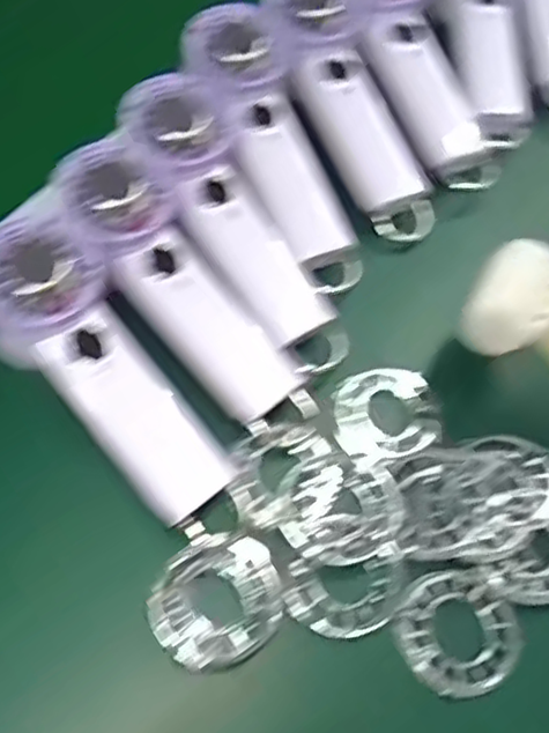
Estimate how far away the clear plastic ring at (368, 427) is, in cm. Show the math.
Edges: (333, 415), (439, 415)
Physical size ≈ 5.9 cm
Size in pixels = 439 − 333 = 106 px
Focal length ≈ 770 px
Distance = focal length × physical size ÷ size in pixels = 770 × 5.9 ÷ 106 = 42.9 cm
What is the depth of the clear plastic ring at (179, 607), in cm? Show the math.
Edges: (214, 534), (214, 671)
Physical size ≈ 6.6 cm
Size in pixels = 671 − 534 = 137 px
Distance = focal length × physical size ÷ size in pixels = 770 × 6.6 ÷ 137 = 37.1 cm
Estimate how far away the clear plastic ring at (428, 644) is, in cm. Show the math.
Edges: (392, 631), (521, 631)
Physical size ≈ 6.4 cm
Size in pixels = 521 − 392 = 129 px
Distance = focal length × physical size ÷ size in pixels = 770 × 6.4 ÷ 129 = 38.2 cm
